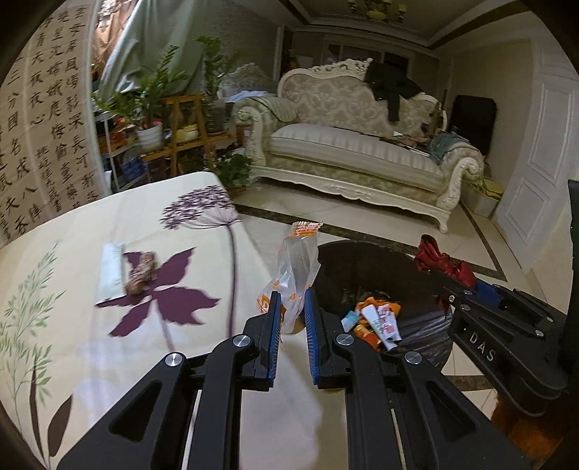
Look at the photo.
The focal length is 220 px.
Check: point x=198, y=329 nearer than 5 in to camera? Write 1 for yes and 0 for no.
0
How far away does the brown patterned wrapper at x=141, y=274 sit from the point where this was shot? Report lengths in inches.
Roughly 7.3 in.
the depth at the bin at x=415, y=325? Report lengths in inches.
Roughly 11.9 in.
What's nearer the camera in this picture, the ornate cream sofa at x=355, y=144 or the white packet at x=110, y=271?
The white packet.
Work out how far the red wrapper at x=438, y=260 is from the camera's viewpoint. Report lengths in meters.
Roughly 0.155 m.
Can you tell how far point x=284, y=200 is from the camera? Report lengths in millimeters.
Roughly 1576 mm.
